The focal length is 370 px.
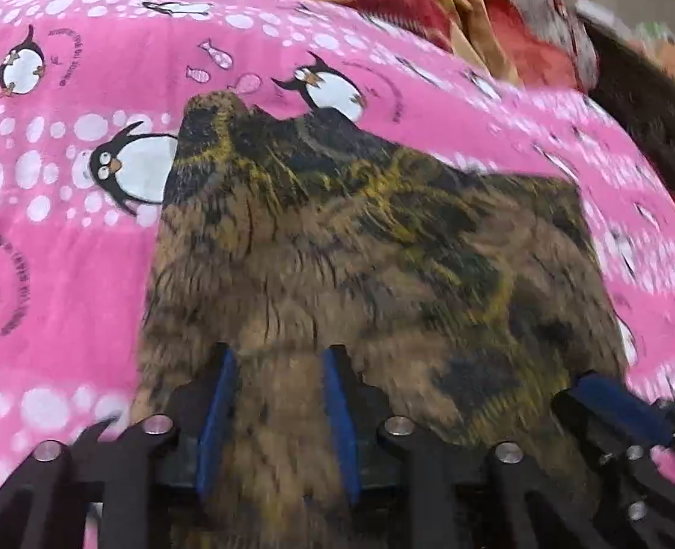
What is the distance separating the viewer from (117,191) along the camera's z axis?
0.145 meters

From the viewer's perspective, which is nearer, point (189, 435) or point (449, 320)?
point (189, 435)

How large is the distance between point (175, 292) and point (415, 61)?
0.288 meters

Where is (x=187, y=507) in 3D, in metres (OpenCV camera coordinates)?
(-0.030, 0.050, 0.062)

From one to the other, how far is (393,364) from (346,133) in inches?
4.25

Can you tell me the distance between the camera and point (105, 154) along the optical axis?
0.146 meters

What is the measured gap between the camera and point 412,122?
20.2cm

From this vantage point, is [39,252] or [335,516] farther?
[39,252]

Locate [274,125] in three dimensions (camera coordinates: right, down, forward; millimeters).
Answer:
(-26, -66, 153)

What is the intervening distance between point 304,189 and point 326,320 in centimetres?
5.3

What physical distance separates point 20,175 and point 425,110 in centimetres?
23.1

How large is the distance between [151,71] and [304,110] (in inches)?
3.44

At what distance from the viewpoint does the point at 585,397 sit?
115mm

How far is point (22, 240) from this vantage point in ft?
0.383

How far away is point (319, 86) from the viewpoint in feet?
0.627

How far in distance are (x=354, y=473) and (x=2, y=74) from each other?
0.258 metres

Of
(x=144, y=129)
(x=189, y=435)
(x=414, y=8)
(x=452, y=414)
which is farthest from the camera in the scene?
(x=414, y=8)

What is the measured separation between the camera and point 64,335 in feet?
0.348

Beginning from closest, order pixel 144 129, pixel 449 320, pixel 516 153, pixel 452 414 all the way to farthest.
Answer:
pixel 452 414 → pixel 449 320 → pixel 144 129 → pixel 516 153

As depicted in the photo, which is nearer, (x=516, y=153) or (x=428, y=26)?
(x=516, y=153)

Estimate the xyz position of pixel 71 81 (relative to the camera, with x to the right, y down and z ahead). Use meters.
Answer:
(-0.139, -0.104, 0.139)

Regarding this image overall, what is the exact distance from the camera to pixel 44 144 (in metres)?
0.133

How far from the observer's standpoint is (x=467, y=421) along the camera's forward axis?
0.101 metres
